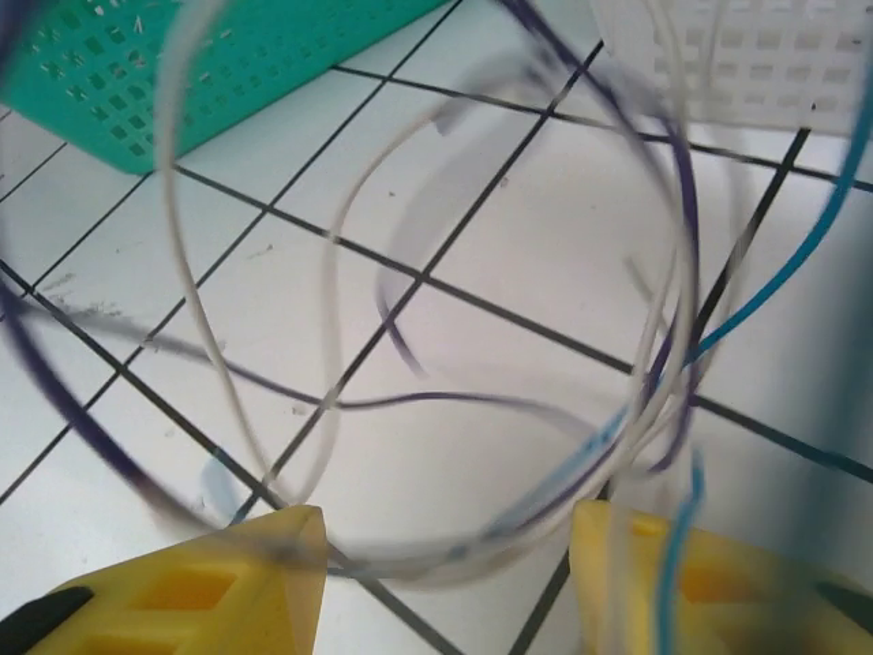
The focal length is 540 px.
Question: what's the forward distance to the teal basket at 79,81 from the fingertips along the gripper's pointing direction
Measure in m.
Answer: 0.202 m

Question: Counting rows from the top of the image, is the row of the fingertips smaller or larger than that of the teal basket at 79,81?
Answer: larger

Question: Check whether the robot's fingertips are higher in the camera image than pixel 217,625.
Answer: yes

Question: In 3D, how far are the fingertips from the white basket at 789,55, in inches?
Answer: 7.0 in

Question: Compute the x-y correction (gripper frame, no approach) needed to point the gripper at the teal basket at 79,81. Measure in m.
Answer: left: 0.167 m and up: 0.067 m

